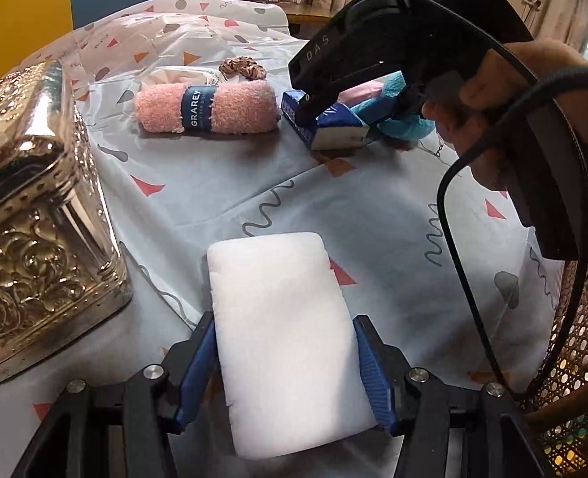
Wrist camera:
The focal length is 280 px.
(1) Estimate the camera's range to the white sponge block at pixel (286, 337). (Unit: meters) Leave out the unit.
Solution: 0.105
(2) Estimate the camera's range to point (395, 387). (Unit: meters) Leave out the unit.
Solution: 0.071
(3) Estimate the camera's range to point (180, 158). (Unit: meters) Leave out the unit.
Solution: 0.193
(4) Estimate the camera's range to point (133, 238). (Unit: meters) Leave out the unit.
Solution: 0.140
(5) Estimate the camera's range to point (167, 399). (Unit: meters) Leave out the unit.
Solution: 0.064
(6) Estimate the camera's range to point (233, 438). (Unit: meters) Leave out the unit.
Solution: 0.083
